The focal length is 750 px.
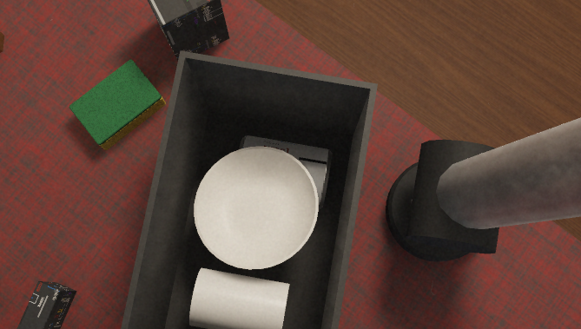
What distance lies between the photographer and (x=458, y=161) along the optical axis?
30.35 inches

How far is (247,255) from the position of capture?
0.838 m

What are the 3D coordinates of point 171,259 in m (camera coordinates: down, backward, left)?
(0.111, -0.874, 0.139)

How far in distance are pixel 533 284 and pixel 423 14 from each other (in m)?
0.907

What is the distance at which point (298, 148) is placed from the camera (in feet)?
2.917

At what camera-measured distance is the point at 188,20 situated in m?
0.863

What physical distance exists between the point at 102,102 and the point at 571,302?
24.62 inches

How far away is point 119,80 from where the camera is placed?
36.65 inches

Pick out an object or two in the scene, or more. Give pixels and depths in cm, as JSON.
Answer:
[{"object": "sponge", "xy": [117, 105], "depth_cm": 92.5}, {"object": "box", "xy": [185, 4], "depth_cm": 84.4}, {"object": "bowl", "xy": [256, 207], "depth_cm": 86.2}]

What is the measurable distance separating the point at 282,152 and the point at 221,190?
0.085 m

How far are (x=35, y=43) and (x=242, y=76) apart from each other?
0.357 meters

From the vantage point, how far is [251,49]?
978 mm

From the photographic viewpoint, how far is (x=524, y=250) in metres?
0.931

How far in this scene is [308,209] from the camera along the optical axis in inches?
33.03

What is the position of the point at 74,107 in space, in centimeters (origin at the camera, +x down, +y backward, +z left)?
(-7.1, -92.5, 26.8)
